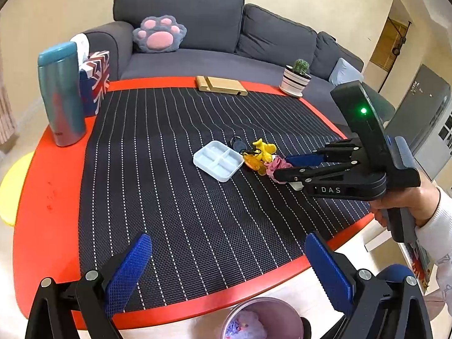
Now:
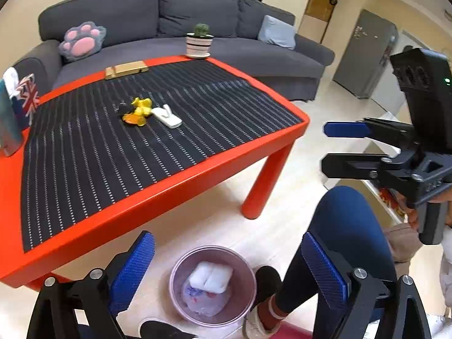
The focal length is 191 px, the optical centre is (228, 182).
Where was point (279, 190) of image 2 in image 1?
hidden
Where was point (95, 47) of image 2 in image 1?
[173, 45]
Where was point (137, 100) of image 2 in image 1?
[260, 141]
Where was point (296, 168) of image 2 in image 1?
hidden
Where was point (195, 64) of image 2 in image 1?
[291, 103]
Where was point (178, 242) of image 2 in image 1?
hidden
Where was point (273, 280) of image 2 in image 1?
[306, 332]
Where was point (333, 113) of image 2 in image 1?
hidden
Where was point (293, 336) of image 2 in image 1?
out of view
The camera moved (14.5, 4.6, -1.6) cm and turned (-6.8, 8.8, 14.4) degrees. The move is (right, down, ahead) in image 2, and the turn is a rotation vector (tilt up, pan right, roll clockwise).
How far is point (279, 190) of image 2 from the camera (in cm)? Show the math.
Same point in image 1: hidden, so can't triangulate
Depth: about 88.3 cm
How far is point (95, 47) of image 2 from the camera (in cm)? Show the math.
Same point in image 1: (173, 45)
Lens distortion: too large to triangulate
Depth: about 63.3 cm
